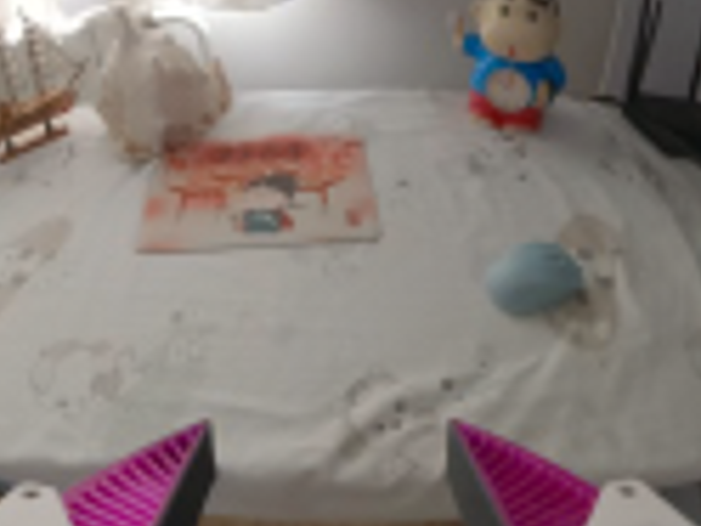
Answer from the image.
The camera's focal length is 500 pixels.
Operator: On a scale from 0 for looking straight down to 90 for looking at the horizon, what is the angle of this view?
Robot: 43 degrees
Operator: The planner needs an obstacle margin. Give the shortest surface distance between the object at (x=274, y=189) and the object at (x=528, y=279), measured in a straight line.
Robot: 12.7 centimetres
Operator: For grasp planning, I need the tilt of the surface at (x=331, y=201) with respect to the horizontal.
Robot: 0 degrees
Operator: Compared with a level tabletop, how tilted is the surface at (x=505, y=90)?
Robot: 89 degrees
